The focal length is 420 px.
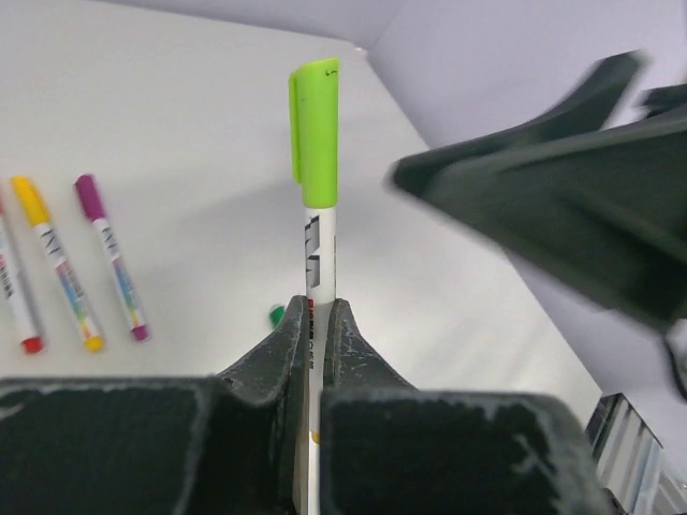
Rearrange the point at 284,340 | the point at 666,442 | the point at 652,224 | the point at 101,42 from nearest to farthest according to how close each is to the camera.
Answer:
1. the point at 284,340
2. the point at 652,224
3. the point at 101,42
4. the point at 666,442

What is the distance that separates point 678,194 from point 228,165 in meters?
0.383

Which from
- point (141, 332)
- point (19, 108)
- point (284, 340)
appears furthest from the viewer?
point (19, 108)

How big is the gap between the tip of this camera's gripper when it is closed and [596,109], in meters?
0.138

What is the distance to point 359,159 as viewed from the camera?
0.563 metres

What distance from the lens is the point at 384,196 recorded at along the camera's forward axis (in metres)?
0.552

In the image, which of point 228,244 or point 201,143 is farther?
point 201,143

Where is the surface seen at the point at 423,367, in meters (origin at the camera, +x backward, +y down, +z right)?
(-0.438, 0.112, 0.085)

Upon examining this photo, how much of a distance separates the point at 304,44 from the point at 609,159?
0.621 meters

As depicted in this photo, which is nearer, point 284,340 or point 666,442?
point 284,340

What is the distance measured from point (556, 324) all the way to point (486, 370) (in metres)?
0.257

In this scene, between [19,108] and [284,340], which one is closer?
[284,340]

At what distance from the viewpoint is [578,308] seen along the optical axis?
2.134 ft

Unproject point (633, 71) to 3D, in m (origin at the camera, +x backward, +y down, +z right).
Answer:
(-0.177, -0.080, 0.124)

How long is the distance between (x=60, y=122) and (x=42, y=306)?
16.8cm

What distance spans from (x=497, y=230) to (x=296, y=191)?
359 millimetres

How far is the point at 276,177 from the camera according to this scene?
458mm

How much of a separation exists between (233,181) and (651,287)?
14.47 inches

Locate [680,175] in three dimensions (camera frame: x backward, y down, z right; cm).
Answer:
(-12.0, -2.5, 9.8)

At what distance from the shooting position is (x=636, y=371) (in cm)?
62.1

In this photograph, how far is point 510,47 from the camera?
0.615m

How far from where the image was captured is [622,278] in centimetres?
12.9

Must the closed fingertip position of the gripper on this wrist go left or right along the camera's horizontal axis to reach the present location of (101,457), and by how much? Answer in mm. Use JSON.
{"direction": "left", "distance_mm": 19}

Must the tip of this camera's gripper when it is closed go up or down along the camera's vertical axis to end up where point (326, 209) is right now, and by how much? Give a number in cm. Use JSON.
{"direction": "up", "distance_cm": 3.4}

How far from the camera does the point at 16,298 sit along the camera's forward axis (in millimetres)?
263

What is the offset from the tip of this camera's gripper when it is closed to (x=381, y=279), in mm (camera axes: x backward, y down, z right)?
(-320, 2, 43)

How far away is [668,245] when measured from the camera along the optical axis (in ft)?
0.415
